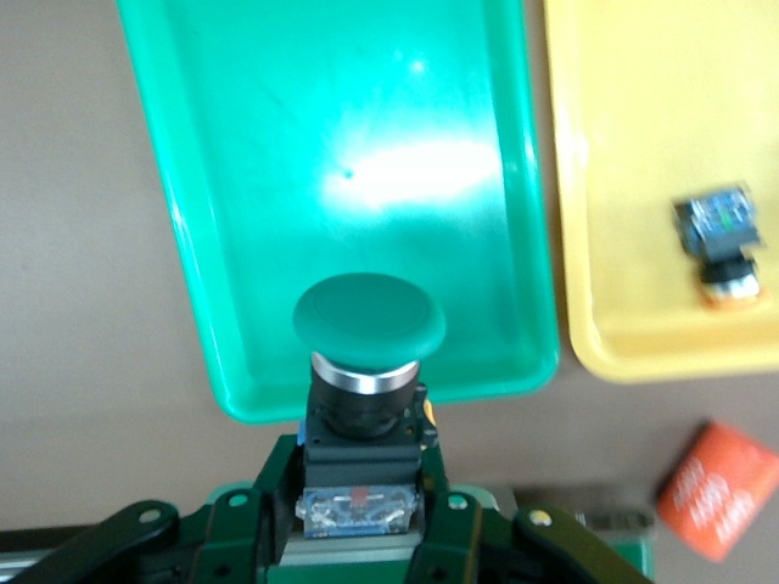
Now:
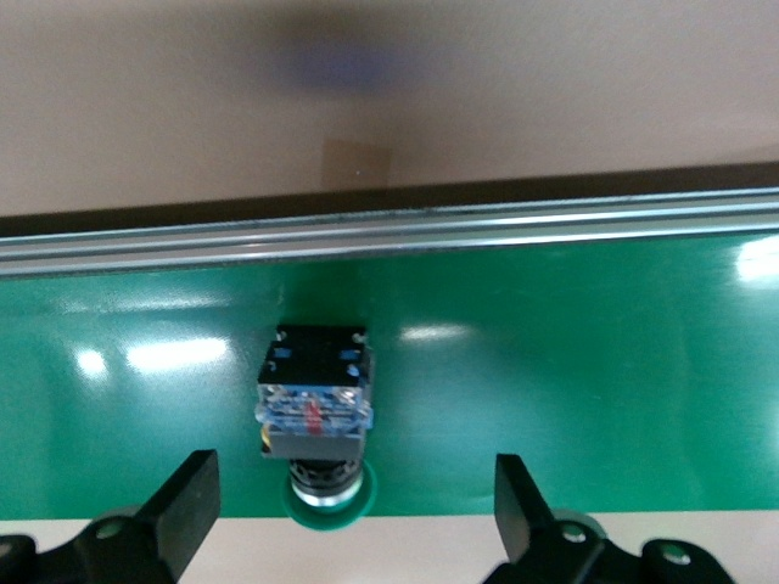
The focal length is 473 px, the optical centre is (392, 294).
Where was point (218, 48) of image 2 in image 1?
[176, 453]
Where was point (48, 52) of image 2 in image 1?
[102, 455]
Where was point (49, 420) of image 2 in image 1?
out of view
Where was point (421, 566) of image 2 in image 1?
out of view
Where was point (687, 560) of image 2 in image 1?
on the gripper
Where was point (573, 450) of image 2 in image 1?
out of view
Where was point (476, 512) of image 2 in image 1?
out of view
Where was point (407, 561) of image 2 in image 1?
out of view
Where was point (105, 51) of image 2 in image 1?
[127, 454]
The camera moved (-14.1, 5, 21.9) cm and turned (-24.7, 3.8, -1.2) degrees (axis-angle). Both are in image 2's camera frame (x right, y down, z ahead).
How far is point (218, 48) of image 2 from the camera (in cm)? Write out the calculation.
Match in image 1: (176, 453)
Lens distortion: small
With the camera's turn undone = (176, 453) rotated by (24.7, -3.8, 1.2) degrees = (146, 240)
Parallax in y = 240 - 48 = 192 px
Pixels from centre = 240 - 294 = -54 px
Depth = (focal length · move down - pixels from centre · move ahead) / parallax = (473 · 5 - (-54) · 21.9) / 192 = (2365 - (-1182.6)) / 192 = 3547.6 / 192 = 18.5 cm
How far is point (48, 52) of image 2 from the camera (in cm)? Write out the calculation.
Match in image 1: (102, 455)
Lens distortion: small
With the camera's turn undone = (102, 455) rotated by (24.7, -3.8, 1.2) degrees = (71, 241)
Parallax in y = 241 - 52 = 189 px
Pixels from centre = 241 - 294 = -53 px
Depth = (focal length · move down - pixels from centre · move ahead) / parallax = (473 · 5 - (-53) · 21.9) / 189 = (2365 - (-1160.7)) / 189 = 3525.7 / 189 = 18.7 cm
